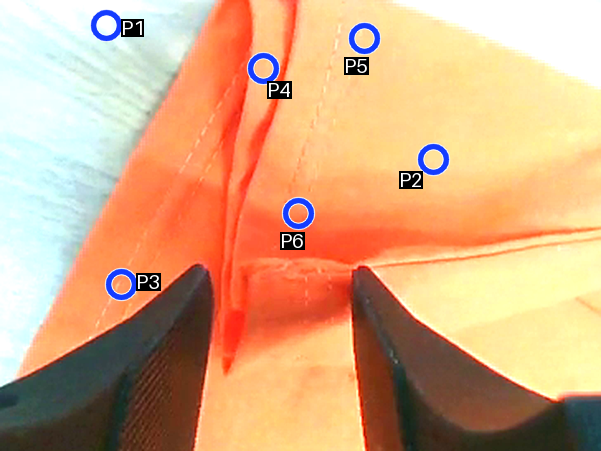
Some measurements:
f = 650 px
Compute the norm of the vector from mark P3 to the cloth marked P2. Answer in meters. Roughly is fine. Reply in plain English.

I'd say 0.09 m.

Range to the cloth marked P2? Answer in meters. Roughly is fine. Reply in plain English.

That's 0.18 m.

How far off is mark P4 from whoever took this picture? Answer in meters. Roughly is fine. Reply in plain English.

Looks like 0.16 m.

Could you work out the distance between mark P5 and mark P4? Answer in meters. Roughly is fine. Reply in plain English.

Best guess: 0.03 m.

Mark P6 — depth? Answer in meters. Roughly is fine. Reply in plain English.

Maybe 0.17 m.

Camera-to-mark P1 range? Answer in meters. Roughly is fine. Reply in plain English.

It's roughly 0.16 m from the lens.

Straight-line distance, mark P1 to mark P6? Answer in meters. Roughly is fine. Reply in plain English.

I'd say 0.07 m.

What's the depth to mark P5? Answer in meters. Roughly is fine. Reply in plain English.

0.16 m.

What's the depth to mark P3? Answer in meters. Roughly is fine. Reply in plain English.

0.17 m.

